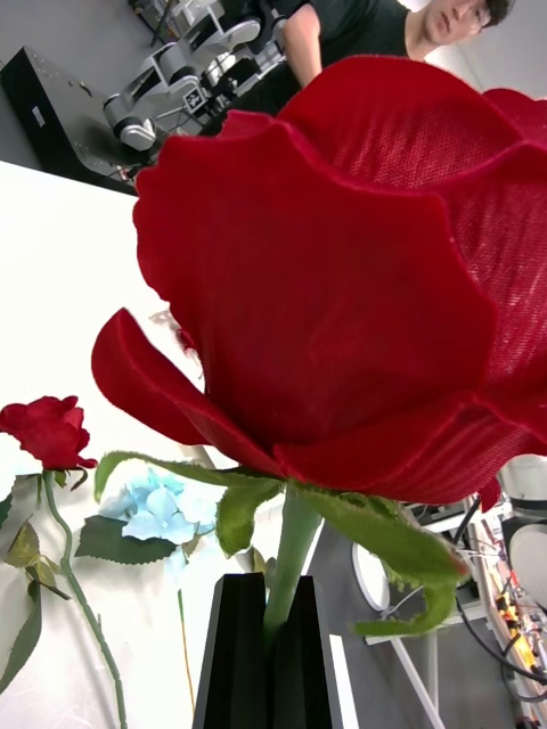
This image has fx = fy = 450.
Looking through the camera, point <63, 519> is about 15.9 inches away.
The estimated depth of point <187, 648> from the camera is 18.1 inches.
The camera sees point <386, 607> at a depth of 106.9 inches.
The real-world distance between point <124, 578> and point <120, 195> is approximately 24.5 inches.
